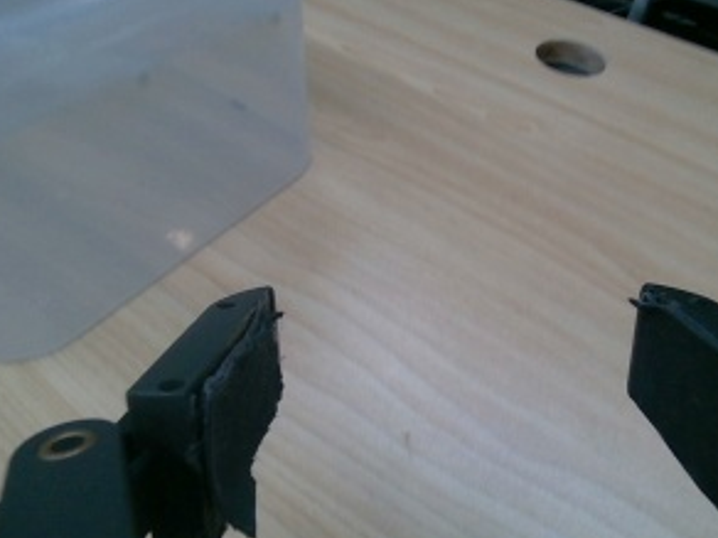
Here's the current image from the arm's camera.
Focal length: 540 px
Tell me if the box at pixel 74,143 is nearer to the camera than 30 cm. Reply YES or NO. YES
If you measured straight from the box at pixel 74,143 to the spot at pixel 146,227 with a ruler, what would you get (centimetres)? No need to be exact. 5
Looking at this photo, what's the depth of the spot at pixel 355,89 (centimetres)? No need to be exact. 33
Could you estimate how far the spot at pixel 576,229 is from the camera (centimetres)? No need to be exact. 26
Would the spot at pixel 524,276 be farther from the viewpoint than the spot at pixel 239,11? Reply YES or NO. YES
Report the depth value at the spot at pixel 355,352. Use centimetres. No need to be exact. 21
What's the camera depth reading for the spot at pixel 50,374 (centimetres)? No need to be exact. 21
